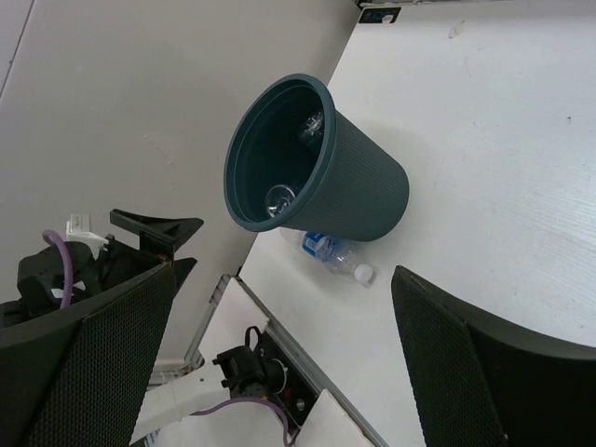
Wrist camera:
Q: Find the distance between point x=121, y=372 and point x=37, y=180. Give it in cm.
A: 66.9 cm.
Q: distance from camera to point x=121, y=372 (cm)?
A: 10.6 cm.
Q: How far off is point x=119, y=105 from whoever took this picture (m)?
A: 0.651 m.
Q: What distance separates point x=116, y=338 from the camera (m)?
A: 0.103 m.
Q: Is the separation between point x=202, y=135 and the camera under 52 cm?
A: No.
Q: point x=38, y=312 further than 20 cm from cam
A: Yes.
